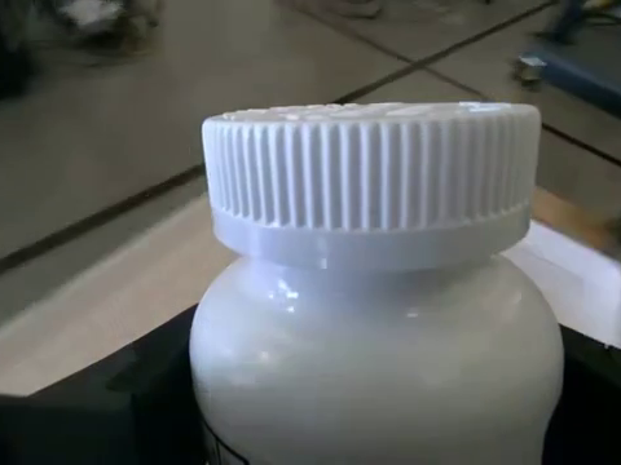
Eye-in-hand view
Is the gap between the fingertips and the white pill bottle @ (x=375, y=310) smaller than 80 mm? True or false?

true

